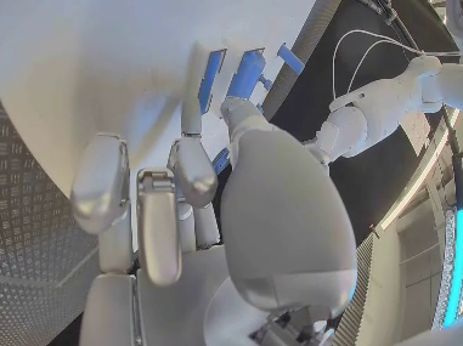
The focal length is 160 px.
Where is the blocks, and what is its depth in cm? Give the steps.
Location: (247, 75)
Endpoints: (237, 71), (258, 81)
Size in pixels = sqrt((258 - 237)**2 + (81 - 71)**2) = 23 px
Physical size ~ 2.1 cm
Depth = focal length * physical size / size in pixels = 160 * 2.1 / 23 = 14.6 cm
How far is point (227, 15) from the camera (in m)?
0.11
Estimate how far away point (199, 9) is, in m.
0.09
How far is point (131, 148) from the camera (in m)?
0.12
